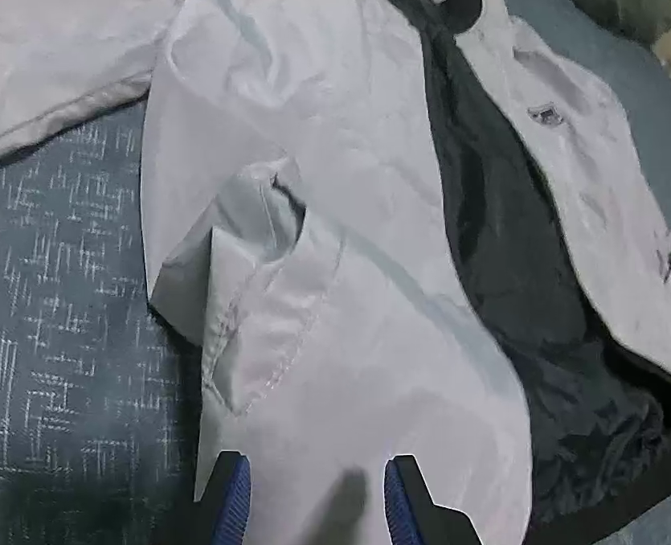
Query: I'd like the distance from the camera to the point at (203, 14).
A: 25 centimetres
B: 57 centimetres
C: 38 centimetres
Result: A
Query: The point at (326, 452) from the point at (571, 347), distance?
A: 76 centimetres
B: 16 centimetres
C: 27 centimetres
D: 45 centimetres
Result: C
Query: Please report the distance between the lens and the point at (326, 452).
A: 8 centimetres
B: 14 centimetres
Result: B
